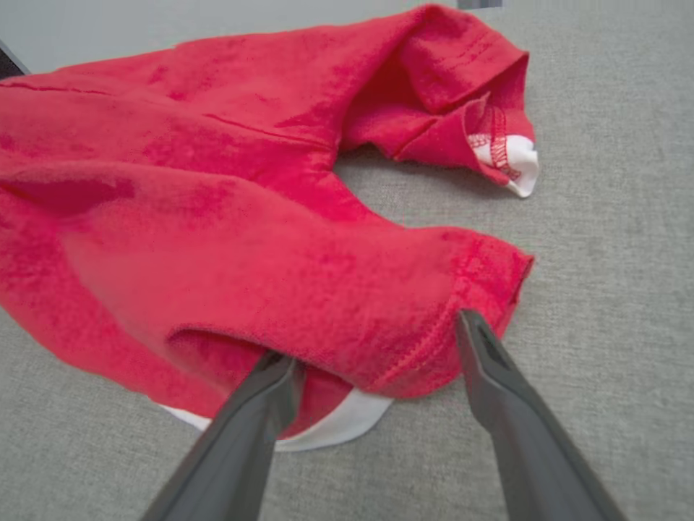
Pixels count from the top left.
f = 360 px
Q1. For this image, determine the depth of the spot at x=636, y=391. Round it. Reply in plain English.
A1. 9 cm.

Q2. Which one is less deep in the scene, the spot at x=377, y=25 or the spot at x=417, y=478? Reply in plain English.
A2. It looks like the spot at x=417, y=478 is nearer.

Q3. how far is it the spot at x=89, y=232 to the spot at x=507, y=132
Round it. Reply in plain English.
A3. Around 18 cm.

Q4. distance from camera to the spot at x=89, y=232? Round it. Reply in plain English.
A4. Its depth is about 16 cm.

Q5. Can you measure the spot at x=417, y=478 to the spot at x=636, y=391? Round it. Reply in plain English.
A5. Roughly 7 cm.

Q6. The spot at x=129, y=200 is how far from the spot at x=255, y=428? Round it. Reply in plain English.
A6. approx 12 cm

